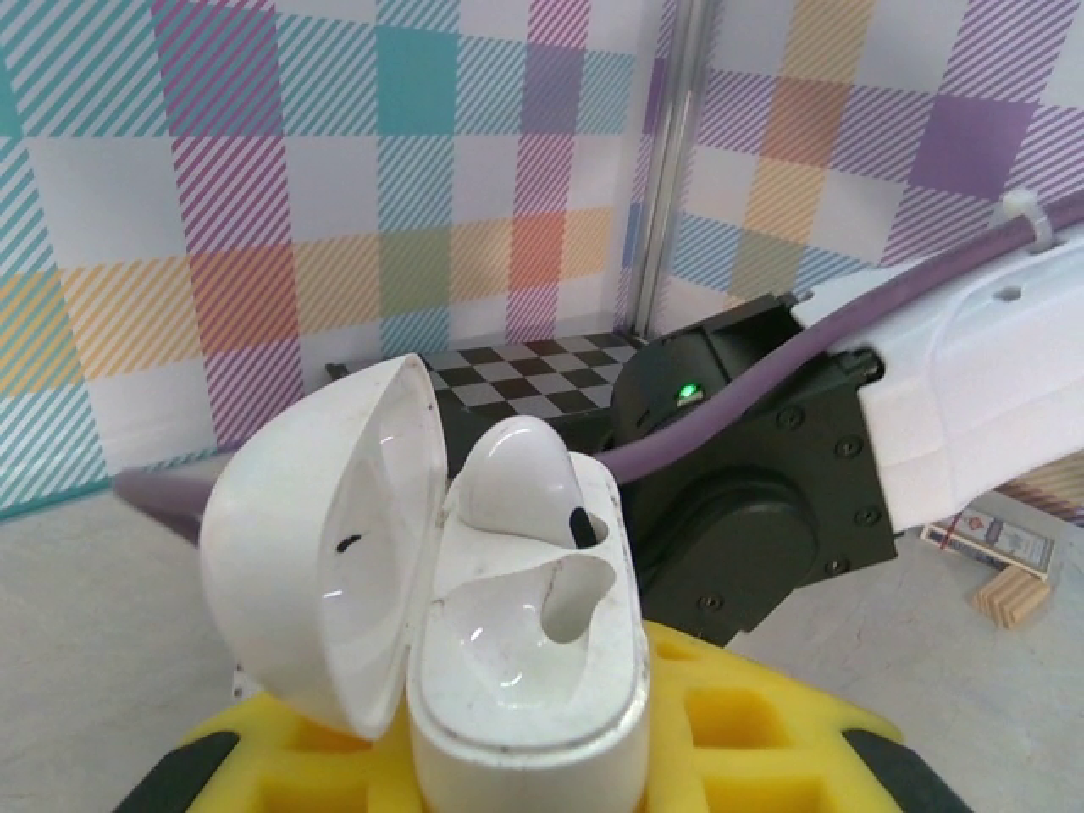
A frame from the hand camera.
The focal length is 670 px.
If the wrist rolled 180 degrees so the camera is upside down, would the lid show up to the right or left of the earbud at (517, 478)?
Right
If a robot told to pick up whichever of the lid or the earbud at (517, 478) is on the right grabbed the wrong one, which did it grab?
The lid
